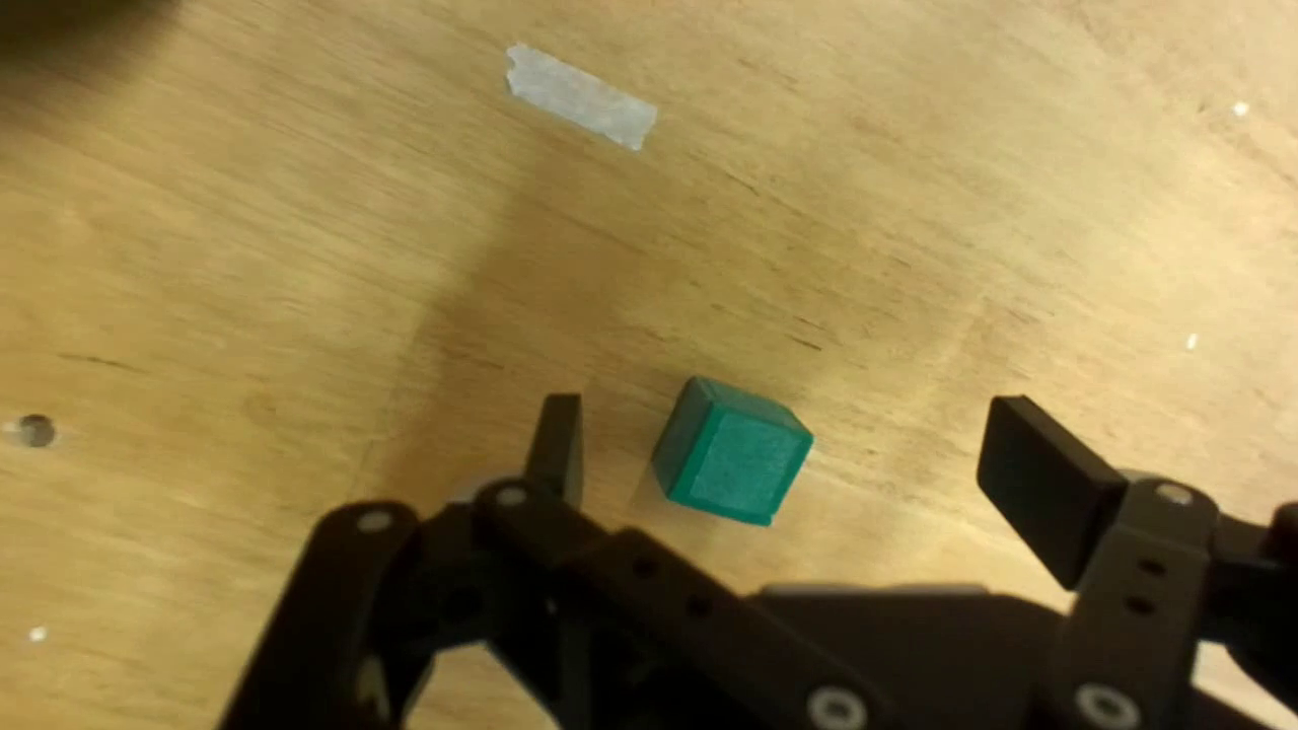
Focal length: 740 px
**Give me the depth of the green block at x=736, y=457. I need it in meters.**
0.220 m

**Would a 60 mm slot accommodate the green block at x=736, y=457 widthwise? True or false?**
true

